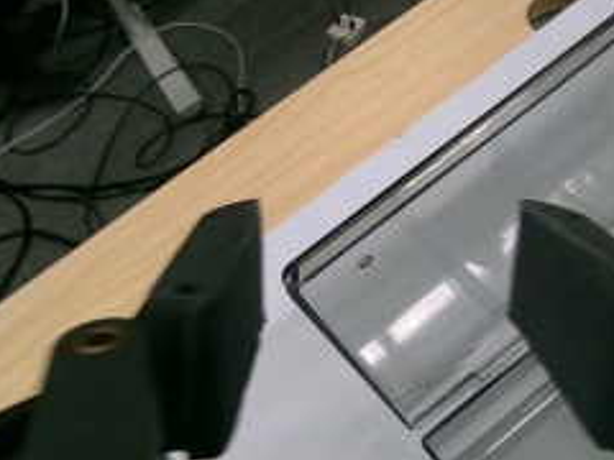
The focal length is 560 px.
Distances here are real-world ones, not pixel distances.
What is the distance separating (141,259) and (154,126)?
108.7 cm

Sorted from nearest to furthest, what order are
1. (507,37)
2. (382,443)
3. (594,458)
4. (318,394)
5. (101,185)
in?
1. (594,458)
2. (382,443)
3. (318,394)
4. (507,37)
5. (101,185)

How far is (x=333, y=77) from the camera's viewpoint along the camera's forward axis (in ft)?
1.272

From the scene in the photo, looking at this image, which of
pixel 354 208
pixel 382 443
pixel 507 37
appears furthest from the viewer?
pixel 507 37

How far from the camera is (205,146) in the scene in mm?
1297

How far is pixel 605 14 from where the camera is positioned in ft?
1.031

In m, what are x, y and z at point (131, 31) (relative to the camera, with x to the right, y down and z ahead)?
(-0.462, -0.527, 1.520)

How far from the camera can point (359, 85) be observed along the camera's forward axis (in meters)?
0.377

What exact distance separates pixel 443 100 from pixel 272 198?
125 millimetres

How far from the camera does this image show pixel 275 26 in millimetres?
1437

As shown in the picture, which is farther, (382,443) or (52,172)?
(52,172)

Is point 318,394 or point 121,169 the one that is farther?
point 121,169

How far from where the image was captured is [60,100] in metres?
1.543

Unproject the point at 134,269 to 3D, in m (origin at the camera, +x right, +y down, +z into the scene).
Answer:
(-0.108, 0.025, 0.359)

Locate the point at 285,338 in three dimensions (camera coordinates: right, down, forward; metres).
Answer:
(-0.010, 0.054, 0.279)

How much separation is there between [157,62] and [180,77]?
102mm

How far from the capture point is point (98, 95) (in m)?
1.503

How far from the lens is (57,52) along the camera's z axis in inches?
65.30

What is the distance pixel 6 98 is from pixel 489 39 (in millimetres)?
1600

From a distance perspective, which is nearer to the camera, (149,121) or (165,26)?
(149,121)

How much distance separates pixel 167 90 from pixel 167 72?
0.196 ft

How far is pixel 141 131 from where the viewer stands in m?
1.384

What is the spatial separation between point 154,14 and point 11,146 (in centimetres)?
53.2
